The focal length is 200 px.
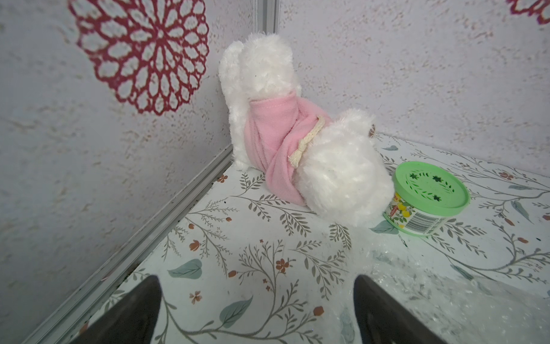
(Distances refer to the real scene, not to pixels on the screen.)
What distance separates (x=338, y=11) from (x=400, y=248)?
0.357 m

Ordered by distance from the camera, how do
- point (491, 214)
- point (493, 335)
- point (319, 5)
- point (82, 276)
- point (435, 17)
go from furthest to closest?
point (319, 5) → point (435, 17) → point (491, 214) → point (82, 276) → point (493, 335)

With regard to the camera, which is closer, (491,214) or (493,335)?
(493,335)

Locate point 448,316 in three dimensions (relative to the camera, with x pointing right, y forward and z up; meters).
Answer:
(0.146, 0.183, -0.115)

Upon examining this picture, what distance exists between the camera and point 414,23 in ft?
1.051

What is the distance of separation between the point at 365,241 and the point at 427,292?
0.202 ft

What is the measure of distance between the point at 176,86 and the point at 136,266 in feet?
0.694

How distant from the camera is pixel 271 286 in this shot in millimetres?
193

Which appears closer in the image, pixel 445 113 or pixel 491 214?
pixel 491 214

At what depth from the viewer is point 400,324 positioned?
0.071 metres

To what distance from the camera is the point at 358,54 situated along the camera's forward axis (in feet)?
1.227

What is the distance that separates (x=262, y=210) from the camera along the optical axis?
25.3cm

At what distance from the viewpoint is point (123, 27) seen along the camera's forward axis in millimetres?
191

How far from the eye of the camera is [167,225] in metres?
0.241

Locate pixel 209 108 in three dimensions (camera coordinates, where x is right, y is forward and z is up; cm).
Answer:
(-11.2, 33.5, 10.0)

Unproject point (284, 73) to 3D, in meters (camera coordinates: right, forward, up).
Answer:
(0.007, 0.186, 0.085)

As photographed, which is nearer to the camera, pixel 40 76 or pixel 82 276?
pixel 40 76

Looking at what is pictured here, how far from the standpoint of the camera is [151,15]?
8.32 inches

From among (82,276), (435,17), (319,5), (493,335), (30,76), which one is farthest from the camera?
(319,5)

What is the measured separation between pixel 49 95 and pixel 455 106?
0.528m

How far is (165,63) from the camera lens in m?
0.242

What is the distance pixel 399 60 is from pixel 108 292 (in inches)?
19.53

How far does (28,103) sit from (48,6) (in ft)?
0.237
